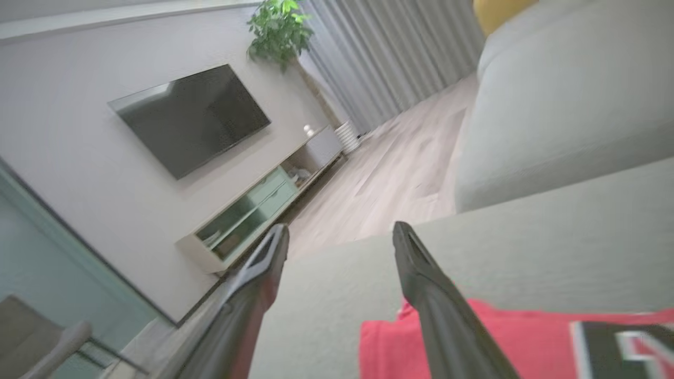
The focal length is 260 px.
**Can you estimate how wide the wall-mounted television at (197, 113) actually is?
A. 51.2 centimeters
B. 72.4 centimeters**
B.

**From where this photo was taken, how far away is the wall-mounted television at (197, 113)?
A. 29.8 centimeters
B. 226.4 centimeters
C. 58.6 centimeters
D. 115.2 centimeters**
B.

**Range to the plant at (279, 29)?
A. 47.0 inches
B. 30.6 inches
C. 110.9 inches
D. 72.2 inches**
C.

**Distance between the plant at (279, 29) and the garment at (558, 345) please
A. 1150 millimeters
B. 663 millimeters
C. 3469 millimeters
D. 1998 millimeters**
C.

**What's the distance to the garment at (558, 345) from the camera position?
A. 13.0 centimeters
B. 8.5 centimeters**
A.

